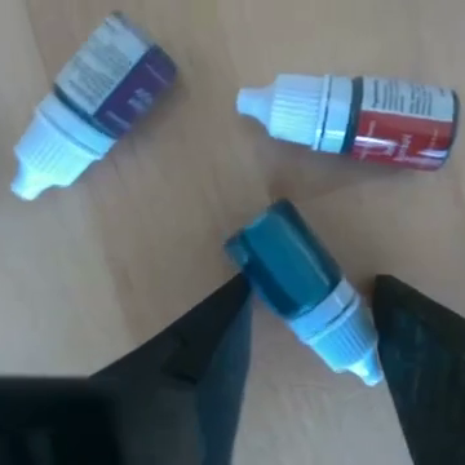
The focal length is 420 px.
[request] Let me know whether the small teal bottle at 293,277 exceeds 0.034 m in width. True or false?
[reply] false
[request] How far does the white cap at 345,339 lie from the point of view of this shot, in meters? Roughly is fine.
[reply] 0.10 m
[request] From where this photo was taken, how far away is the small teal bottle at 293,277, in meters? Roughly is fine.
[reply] 0.09 m
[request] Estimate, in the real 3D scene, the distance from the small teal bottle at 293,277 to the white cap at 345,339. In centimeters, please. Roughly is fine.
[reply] 2 cm
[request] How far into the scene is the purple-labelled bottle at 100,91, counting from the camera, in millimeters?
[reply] 90 mm
